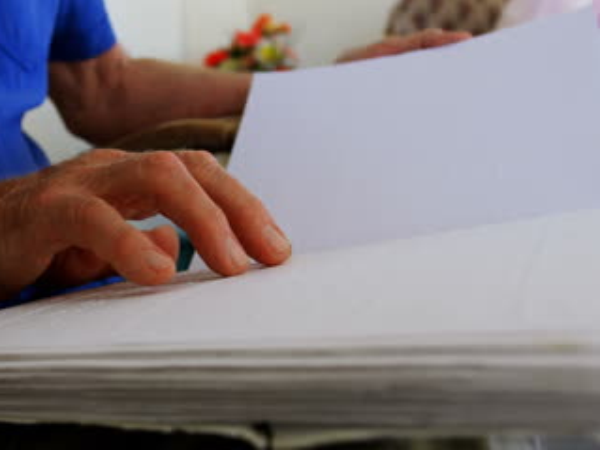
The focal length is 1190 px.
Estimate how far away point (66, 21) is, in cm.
135.5
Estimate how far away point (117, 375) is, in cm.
68.4
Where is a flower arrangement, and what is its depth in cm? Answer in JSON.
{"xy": [256, 49], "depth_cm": 320.6}
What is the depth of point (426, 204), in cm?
92.3
